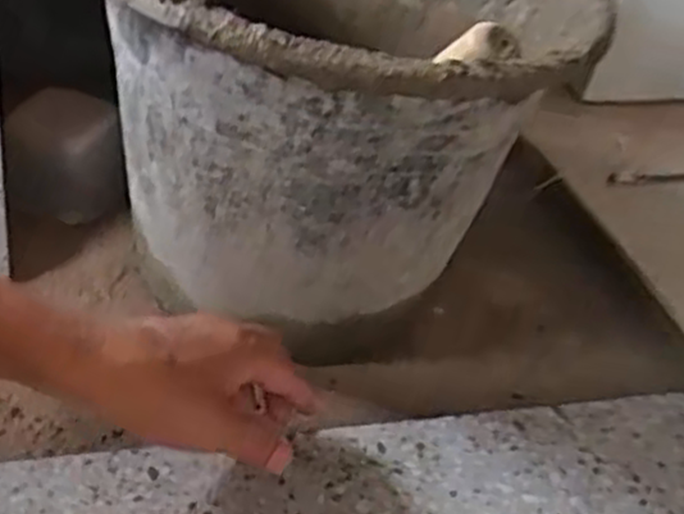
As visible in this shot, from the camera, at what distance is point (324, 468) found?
1.818 ft

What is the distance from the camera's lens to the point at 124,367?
0.418m

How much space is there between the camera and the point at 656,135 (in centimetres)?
95.0

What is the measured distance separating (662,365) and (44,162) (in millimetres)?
488

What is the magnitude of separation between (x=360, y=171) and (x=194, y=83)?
0.351ft

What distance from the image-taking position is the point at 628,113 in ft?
3.276

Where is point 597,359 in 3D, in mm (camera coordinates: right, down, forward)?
(185, 76, 709)

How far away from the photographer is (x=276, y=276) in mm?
589

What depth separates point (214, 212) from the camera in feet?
1.880

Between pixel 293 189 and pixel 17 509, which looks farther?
pixel 293 189

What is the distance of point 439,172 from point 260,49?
0.137 m

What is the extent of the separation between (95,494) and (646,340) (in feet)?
1.391

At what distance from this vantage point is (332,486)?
0.543 meters

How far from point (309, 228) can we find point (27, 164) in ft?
0.905

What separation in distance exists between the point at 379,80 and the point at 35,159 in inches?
13.84

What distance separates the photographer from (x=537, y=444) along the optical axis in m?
0.601

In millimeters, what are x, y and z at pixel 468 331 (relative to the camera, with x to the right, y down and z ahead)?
(97, 60, 751)

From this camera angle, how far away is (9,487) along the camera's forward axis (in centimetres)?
49.9

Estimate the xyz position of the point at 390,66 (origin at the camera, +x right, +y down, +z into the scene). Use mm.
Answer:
(22, -93, 463)
